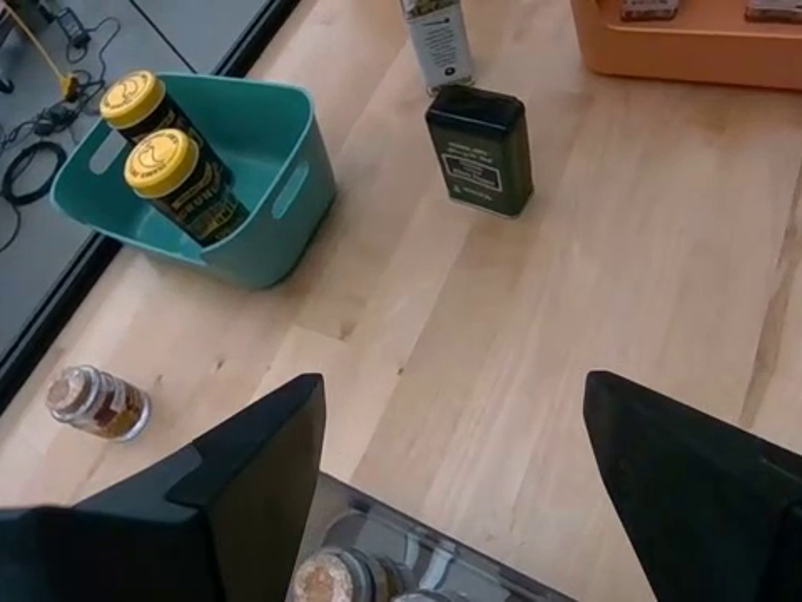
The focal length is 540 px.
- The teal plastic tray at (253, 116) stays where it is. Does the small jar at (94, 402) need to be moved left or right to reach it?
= right
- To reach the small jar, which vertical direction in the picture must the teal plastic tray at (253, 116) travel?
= down
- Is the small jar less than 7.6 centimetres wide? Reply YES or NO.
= YES
